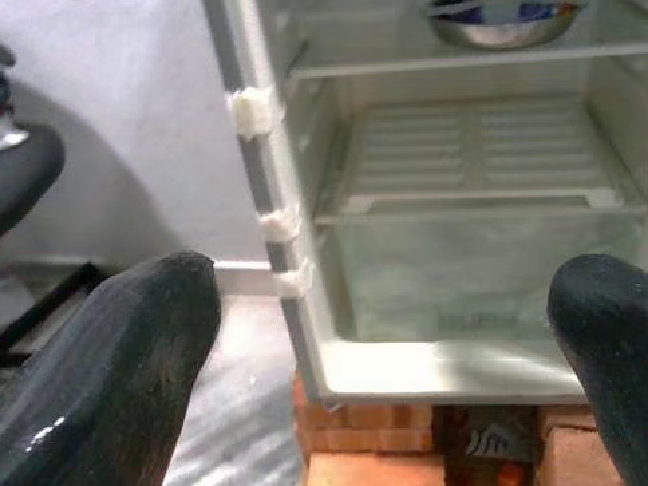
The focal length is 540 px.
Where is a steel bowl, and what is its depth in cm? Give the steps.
Location: (505, 15)
Edge pixels: (426, 18), (575, 18)
Size in the image = 575 − 426 = 149 px
Physical size ≈ 14.4 cm
Depth = focal length × physical size ÷ size in the image = 540 × 14.4 ÷ 149 = 52.2 cm
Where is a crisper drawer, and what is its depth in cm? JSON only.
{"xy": [486, 279], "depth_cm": 71.4}
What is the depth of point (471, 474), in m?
0.875
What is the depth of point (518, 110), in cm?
77.9
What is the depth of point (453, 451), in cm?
90.7
